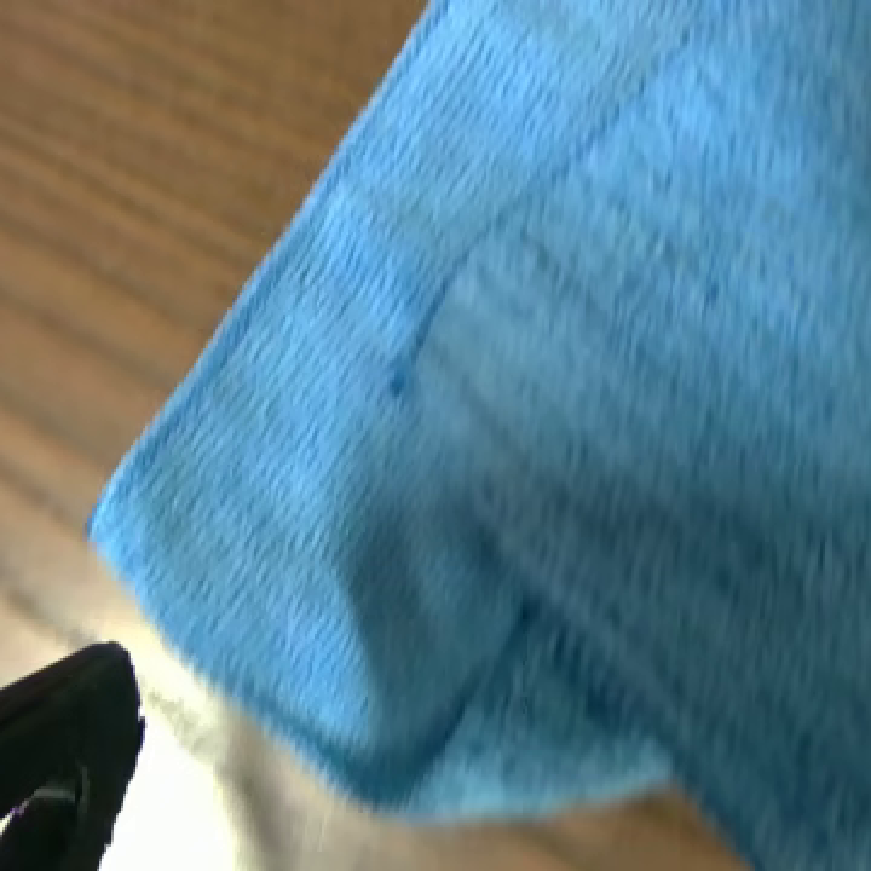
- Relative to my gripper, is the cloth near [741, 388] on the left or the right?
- right
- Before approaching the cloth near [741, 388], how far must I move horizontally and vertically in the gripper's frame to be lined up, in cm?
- right by 3.8 centimetres; up by 2.3 centimetres
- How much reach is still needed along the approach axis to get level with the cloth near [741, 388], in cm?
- 5.2 centimetres
